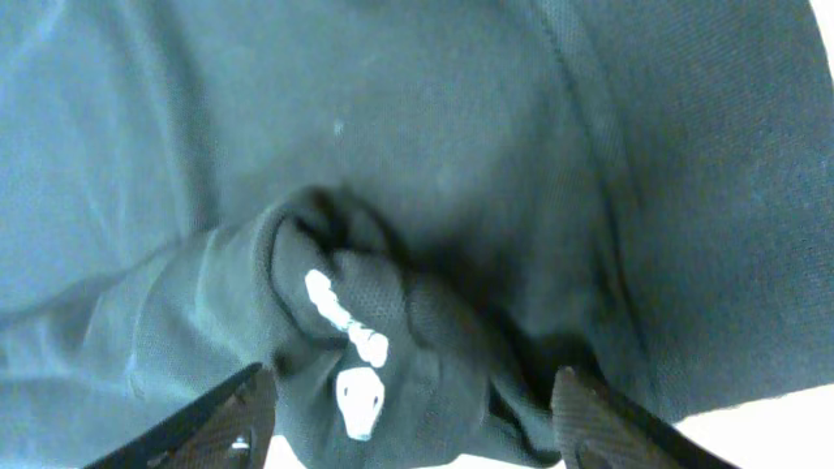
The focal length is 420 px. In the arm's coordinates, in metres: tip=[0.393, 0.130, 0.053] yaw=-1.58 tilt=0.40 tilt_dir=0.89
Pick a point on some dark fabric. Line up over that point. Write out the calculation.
Dark fabric: at (577, 143)
Where the gripper would land: (439, 345)
Gap right in the picture ≈ 0.032 m
Gap up in the picture ≈ 0.055 m
Picture right, in the arm's axes = (cos(yaw), sin(yaw)) = (cos(-1.58), sin(-1.58)) = (-0.009, -1.000)
Picture up, in the arm's axes = (-sin(yaw), cos(yaw)) = (1.000, -0.009)
Move = gap right × picture right + gap up × picture up = 0.032 × (-0.009, -1.000) + 0.055 × (1.000, -0.009) = (0.055, -0.032) m
Target = tip + move = (0.393, 0.130) + (0.055, -0.032) = (0.448, 0.098) m
Length of the move = √(0.055² + (-0.032)²) = 0.064 m
Lined up before the move (within 0.02 m)? 0.064 ≥ 0.02, so no
